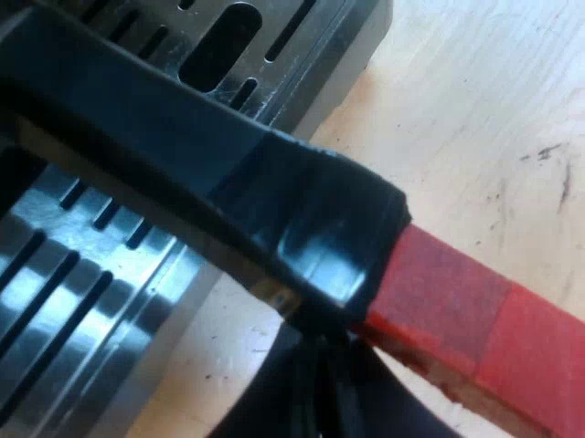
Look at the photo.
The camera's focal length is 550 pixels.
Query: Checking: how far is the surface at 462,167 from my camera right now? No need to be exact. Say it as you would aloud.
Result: thirty-four centimetres
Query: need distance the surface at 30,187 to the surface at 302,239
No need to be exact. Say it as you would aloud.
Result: seventeen centimetres
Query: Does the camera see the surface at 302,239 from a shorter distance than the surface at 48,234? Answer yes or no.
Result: yes
